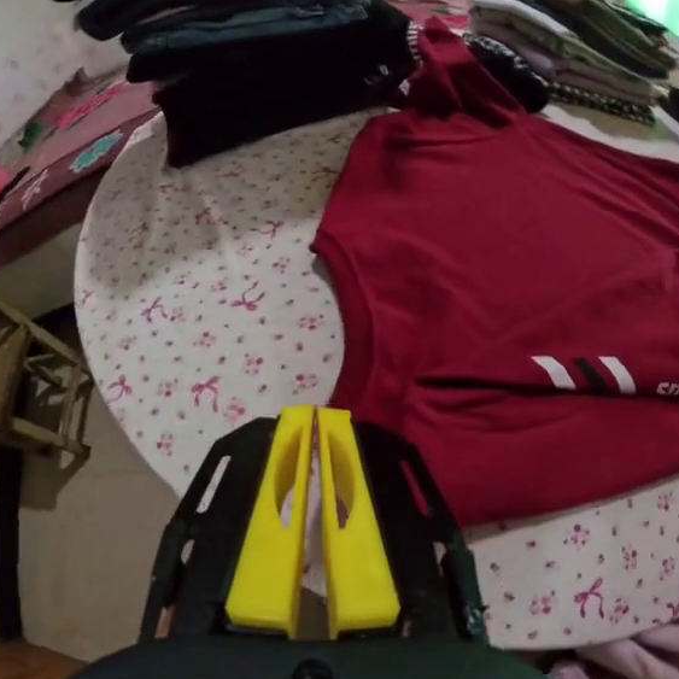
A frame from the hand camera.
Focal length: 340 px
(1) At what distance from the camera does the point at column 460, row 224 appear (cm)?
Solution: roughly 31.3 cm
(2) What is the depth value of the point at column 350, row 251 (cm)?
Solution: roughly 29.5 cm
(3) Now find how far the point at column 116, row 210 is from the point at column 350, row 251. [cm]
Solution: roughly 37.1 cm
(4) Roughly how far is the point at column 163, row 223 from the point at column 460, row 224 in the actual scene (cm)?
Solution: roughly 33.3 cm
(5) How far away does the point at column 88, row 235 sit from the point where this was shot (cm)?
Solution: roughly 40.3 cm
(6) What's farther from the viewpoint: the point at column 596, row 462 or the point at column 186, row 165?
Solution: the point at column 186, row 165
